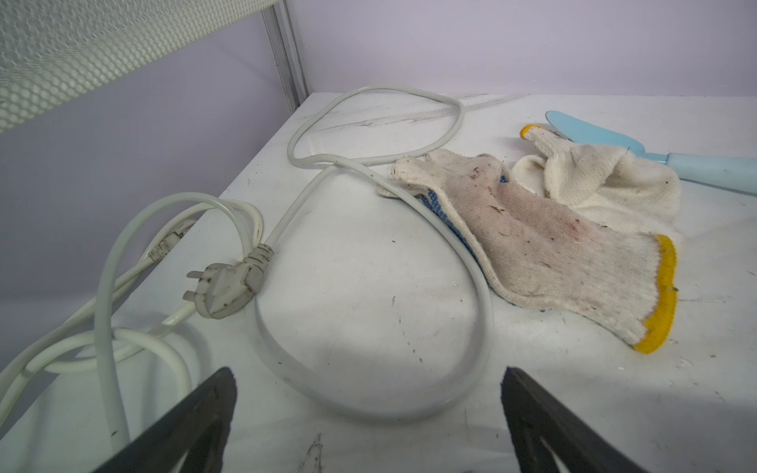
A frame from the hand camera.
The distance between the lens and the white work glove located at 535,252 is 17.3cm.
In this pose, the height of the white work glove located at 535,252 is 4.2cm.
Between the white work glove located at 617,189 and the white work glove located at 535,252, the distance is 9.3cm.
